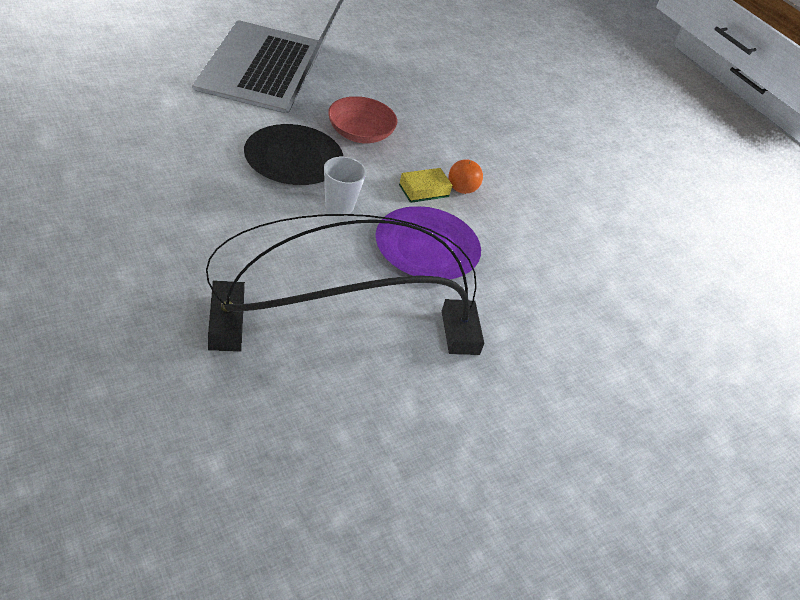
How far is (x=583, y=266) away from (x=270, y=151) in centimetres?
72.8

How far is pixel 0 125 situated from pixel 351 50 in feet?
2.938

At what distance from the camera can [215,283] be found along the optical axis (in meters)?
1.415

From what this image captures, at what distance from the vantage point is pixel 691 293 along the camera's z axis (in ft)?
5.544

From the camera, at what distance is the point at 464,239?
5.458 feet

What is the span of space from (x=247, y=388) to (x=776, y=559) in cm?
90.1

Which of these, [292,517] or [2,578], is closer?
[2,578]

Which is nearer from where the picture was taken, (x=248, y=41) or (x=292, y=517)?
(x=292, y=517)

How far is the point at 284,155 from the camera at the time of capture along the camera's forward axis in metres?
1.763

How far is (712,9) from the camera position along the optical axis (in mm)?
2126

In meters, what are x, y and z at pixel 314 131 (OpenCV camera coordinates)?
(-0.196, -0.387, 1.827)

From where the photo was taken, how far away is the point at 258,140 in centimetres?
177.1

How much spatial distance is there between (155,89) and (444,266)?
82.2 centimetres

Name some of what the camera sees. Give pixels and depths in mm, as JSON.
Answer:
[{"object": "sponge", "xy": [425, 185], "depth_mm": 1727}, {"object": "laptop", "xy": [261, 65], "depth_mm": 1978}]

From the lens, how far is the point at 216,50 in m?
1.991

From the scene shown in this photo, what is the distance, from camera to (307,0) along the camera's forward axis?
2.275 meters

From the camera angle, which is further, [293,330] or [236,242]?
[236,242]

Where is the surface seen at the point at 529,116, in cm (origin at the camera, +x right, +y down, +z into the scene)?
(33.5, -47.4, 205.8)
